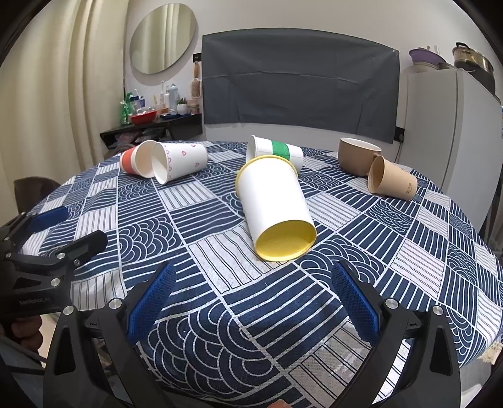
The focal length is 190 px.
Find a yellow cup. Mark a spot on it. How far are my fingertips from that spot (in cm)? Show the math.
Where the fingertips would meet: pixel (251, 262), depth ~ 12.9 cm
Yellow cup: pixel (273, 204), depth ~ 15.6 cm
Ahead = object depth - fingertip depth = 15.6 - 12.9 = 2.7 cm
Right of the fingertips ~ 1.8 cm
Down from the fingertips ~ -4.0 cm
Distance = sqrt(ahead**2 + right**2 + down**2) = sqrt(2.7**2 + 1.8**2 + (-4.0)**2) = 5.2 cm
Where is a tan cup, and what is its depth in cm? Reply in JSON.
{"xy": [392, 180], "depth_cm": 25.7}
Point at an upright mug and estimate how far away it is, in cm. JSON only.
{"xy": [355, 155], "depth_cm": 34.0}
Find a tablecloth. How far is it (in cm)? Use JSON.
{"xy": [201, 219], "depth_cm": 22.8}
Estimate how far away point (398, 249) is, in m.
0.176
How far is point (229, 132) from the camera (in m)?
1.097
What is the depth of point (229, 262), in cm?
16.9
